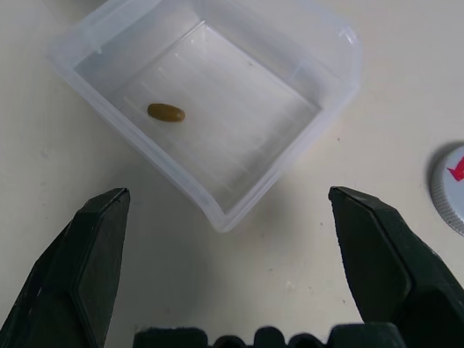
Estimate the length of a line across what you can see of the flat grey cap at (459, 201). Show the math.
Actual span ≈ 4.4 cm
Opposite edges: (459, 146), (459, 233)
Span in pixels = 233 - 146 = 87 px
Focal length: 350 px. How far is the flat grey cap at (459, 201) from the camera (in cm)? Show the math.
Distance from the camera = focal length * actual span / span in pixels = 350 * 4.4 / 87 = 17.7 cm
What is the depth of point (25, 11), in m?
0.21
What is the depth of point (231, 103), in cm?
18.8
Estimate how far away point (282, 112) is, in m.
0.19
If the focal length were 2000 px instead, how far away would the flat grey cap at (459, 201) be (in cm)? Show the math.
Distance from the camera = focal length * actual span / span in pixels = 2000 * 4.4 / 87 = 101.1 cm
